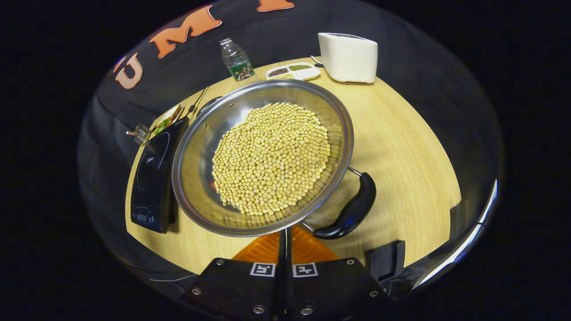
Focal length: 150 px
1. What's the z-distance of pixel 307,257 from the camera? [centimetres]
Depth: 8.2 centimetres.
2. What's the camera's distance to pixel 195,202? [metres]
It's 0.152 metres away.
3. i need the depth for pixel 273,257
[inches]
The depth is 3.3 inches.
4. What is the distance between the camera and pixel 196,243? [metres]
Roughly 0.184 metres.
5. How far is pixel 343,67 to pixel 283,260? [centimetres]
About 39.4 centimetres, straight-line.
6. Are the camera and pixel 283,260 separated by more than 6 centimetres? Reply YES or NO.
YES
